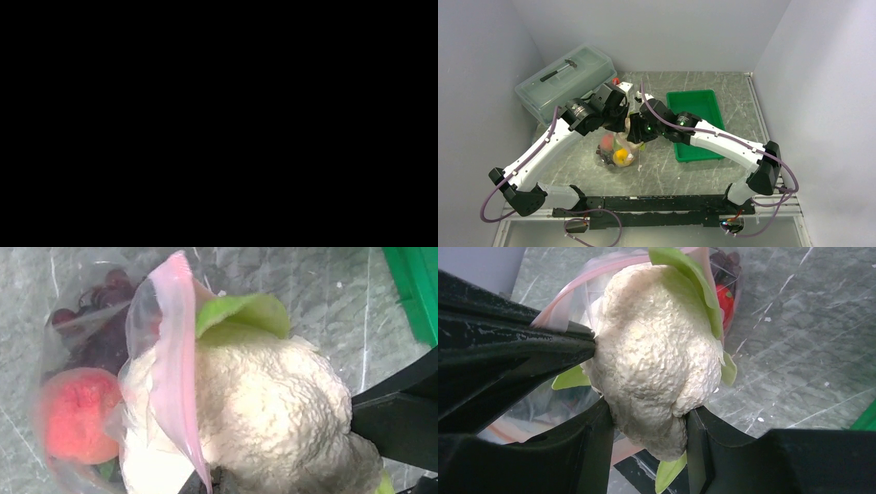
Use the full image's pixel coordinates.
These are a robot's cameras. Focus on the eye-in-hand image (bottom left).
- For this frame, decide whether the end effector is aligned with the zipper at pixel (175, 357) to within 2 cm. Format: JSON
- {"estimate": false}
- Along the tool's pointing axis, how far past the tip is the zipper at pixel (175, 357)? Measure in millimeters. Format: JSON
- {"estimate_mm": 22}
